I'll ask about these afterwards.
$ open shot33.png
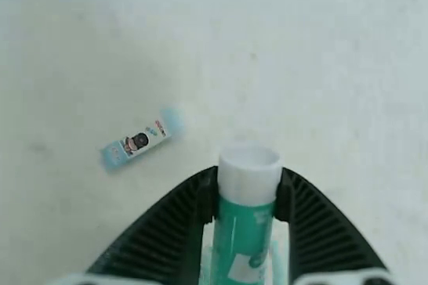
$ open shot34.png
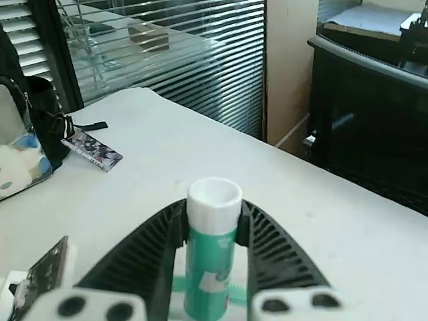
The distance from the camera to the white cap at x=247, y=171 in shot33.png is 114 millimeters.
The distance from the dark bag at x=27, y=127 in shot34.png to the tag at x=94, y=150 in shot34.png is 116 millimeters.
